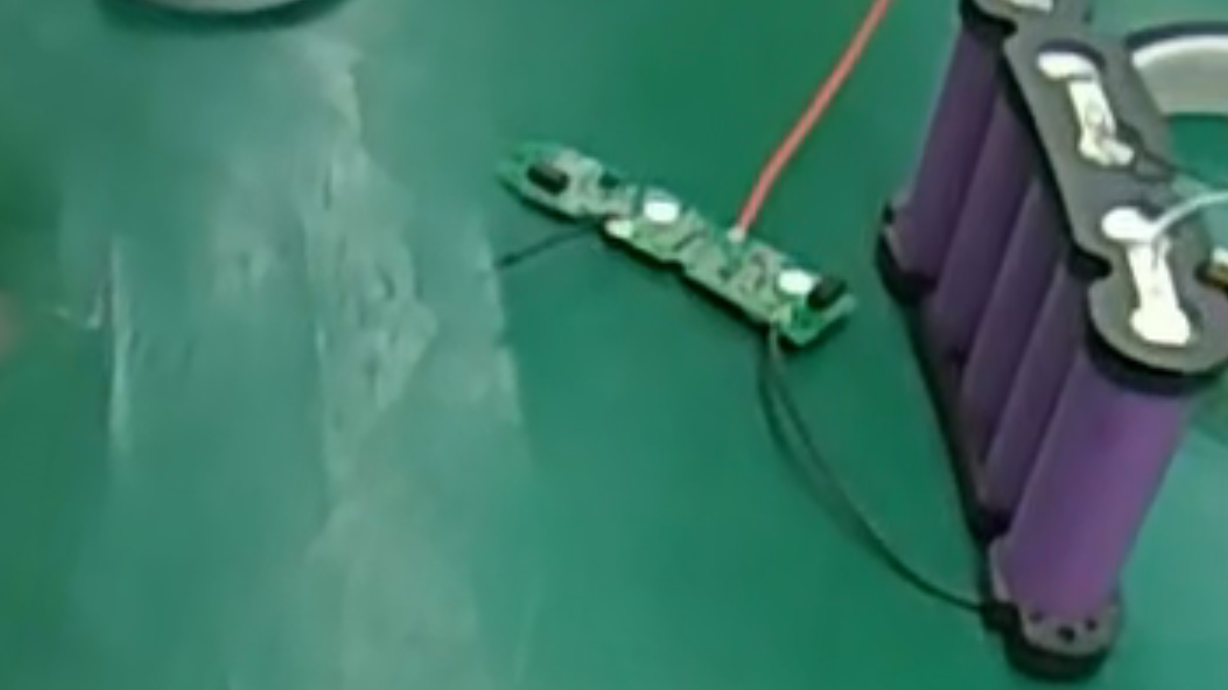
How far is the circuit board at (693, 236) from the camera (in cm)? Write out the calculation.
Endpoints: (507, 156), (838, 325)
Physical span ≈ 7.9 cm
Apparent span = √((838 - 507)² + (325 - 156)²) = 372 px
Focal length ≈ 2240 px
Depth = focal length · physical span / apparent span = 2240 · 7.9 / 372 = 47.6 cm
